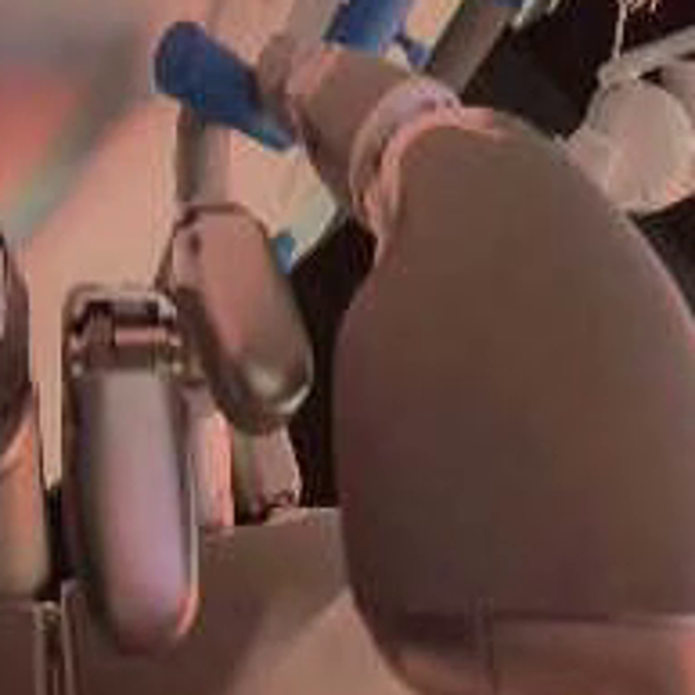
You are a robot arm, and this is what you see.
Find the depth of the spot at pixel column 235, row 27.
12.6 centimeters

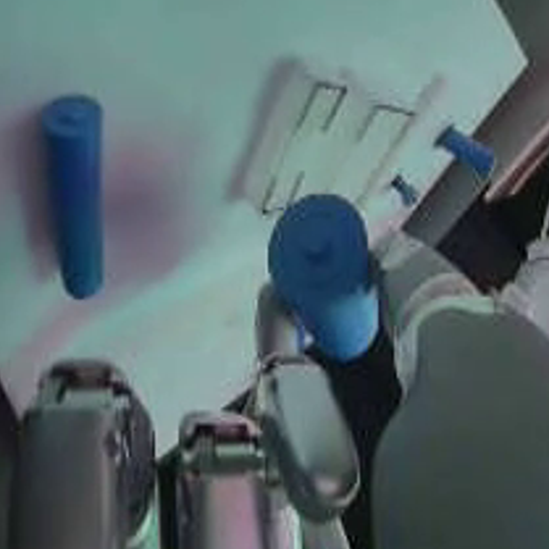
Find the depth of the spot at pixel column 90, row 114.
7.7 centimeters

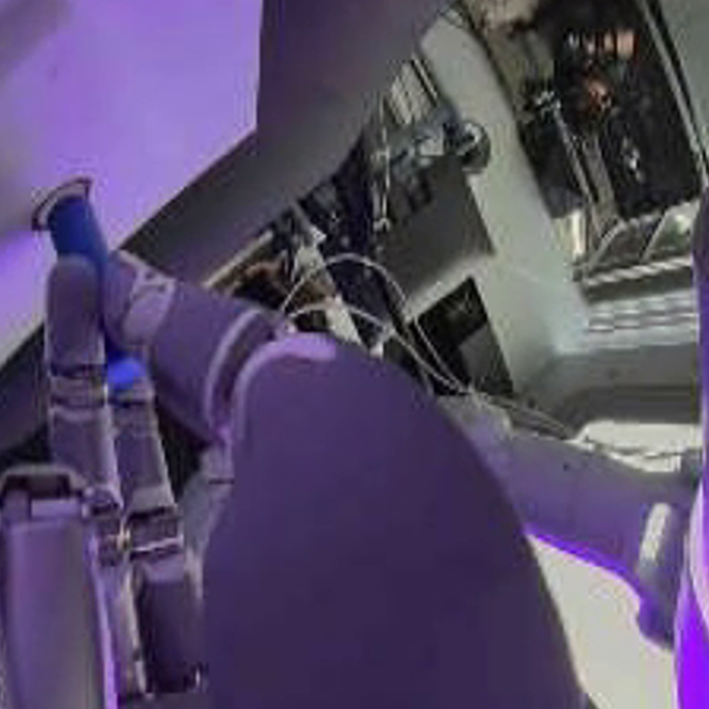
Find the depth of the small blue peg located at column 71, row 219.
10.1 centimeters

